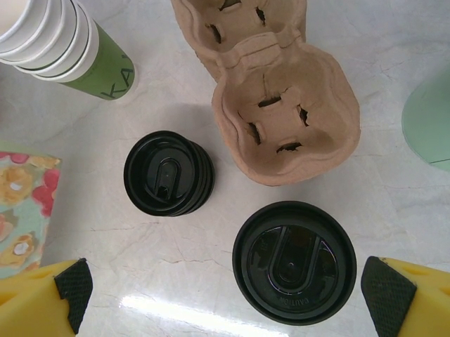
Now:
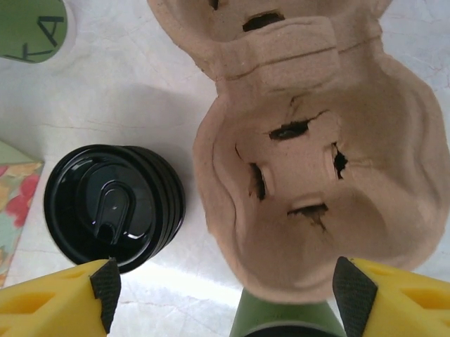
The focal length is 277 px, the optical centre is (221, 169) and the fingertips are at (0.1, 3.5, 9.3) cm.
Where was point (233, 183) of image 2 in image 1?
[234, 118]
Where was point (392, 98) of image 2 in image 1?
[314, 65]
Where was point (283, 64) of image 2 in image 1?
[252, 55]
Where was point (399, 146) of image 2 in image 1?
[324, 87]
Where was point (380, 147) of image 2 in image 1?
[317, 94]
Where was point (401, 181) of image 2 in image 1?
[330, 107]
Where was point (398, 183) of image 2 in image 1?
[330, 110]
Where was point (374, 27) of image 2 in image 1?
[296, 32]
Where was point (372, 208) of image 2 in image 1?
[326, 136]
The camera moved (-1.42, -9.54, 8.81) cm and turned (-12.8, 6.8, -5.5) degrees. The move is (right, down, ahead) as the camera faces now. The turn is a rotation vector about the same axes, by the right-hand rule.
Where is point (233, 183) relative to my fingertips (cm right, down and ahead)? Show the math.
Match in image 1: (234, 118)
Lens distortion: small
Corrected for the turn = (234, 118) rotated by (12.8, -6.8, 5.5) degrees = (209, 50)
Parallax in y = 50 − 183 = -133 px
Pixels from centre = 50 − 169 = -119 px
Depth = (focal length × move down − pixels from centre × move ahead) / parallax = (277 × (-9.54) − (-119) × 8.81) / (-133) = (-2642.58 − (-1048.39)) / (-133) = -1594.19 / (-133) = 12.0 cm
Right of the camera = (x − centre x) × depth / focal length = (233 − 221) × 12.0 / 277 = 0.5 cm
Down from the camera = (y − centre y) × depth / focal length = (183 − 169) × 12.0 / 277 = 0.6 cm
Offset = (right, down, depth) − fingertips = (0.5, 0.6, 12.0) − (0.1, 3.5, 9.3) = (0.4, -2.9, 2.7) cm
Between the fingers? no
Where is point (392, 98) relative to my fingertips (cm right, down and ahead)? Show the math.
Match in image 1: (314, 65)
Lens distortion: small
Corrected for the turn = (314, 65) rotated by (12.8, -6.8, 5.5) degrees = (300, 1)
Parallax in y = 1 − 98 = -97 px
Pixels from centre = 1 − 169 = -168 px
Depth = (focal length × move down − pixels from centre × move ahead) / parallax = (277 × (-9.54) − (-168) × 8.81) / (-97) = (-2642.58 − (-1480.08)) / (-97) = -1162.5 / (-97) = 12.0 cm
Right of the camera = (x − centre x) × depth / focal length = (392 − 221) × 12.0 / 277 = 7.4 cm
Down from the camera = (y − centre y) × depth / focal length = (98 − 169) × 12.0 / 277 = -3.1 cm
Offset = (right, down, depth) − fingertips = (7.4, -3.1, 12.0) − (0.1, 3.5, 9.3) = (7.3, -6.6, 2.7) cm
Between the fingers? no
